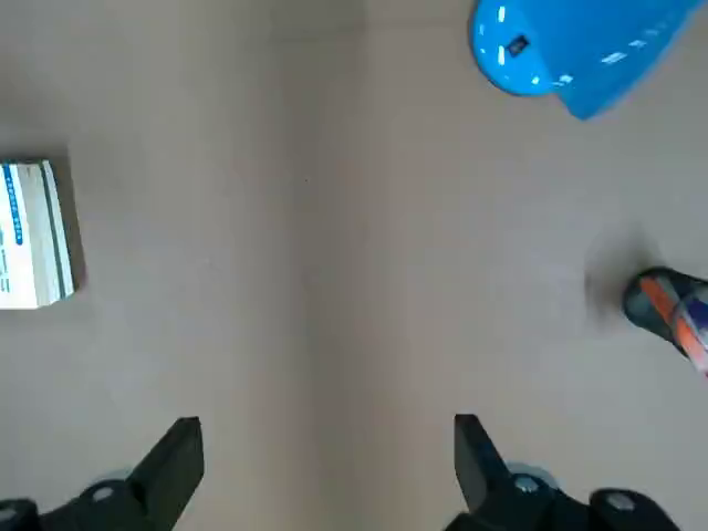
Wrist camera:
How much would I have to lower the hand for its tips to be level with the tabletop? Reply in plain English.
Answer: The tool tip's height over the tabletop is 384 millimeters.
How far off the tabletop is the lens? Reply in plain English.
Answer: The camera is 525 millimeters above the tabletop.
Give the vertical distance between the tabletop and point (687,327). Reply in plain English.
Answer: Point (687,327) is 88 millimeters above the tabletop.
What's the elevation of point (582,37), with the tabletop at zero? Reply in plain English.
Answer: Point (582,37) is 299 millimeters above the tabletop.
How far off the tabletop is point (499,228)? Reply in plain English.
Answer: Measured up from the tabletop, point (499,228) is at 0 millimeters.
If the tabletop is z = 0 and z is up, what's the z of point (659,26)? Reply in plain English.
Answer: Measured up from the tabletop, point (659,26) is at 298 millimeters.
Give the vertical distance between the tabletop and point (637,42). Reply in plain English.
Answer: Measured up from the tabletop, point (637,42) is at 296 millimeters.
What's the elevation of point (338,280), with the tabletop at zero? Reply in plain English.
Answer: Measured up from the tabletop, point (338,280) is at 0 millimeters.
